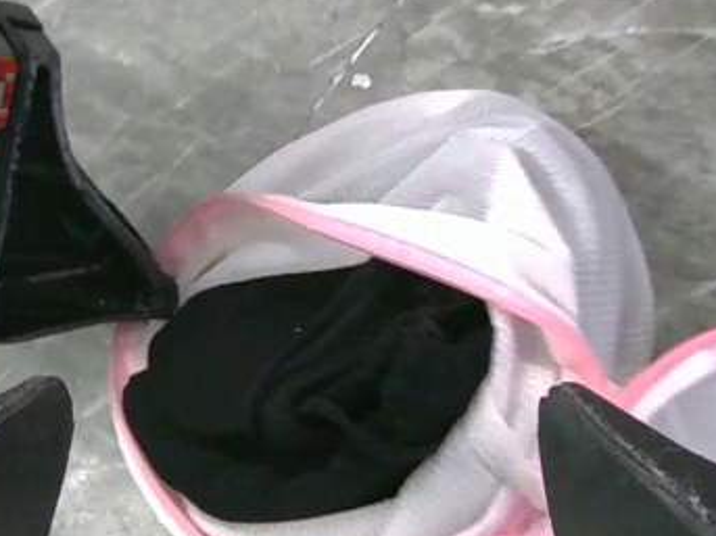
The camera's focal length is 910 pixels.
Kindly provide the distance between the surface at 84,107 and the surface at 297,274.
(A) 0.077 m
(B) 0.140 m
(B)
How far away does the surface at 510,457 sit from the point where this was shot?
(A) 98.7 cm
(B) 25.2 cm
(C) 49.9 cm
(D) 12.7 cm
(B)
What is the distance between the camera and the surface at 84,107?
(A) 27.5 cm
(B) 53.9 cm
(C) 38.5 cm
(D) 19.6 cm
(C)
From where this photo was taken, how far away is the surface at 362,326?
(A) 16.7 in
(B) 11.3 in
(B)
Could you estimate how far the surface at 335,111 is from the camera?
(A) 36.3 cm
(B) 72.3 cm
(A)
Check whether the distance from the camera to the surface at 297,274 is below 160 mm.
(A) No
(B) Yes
(A)
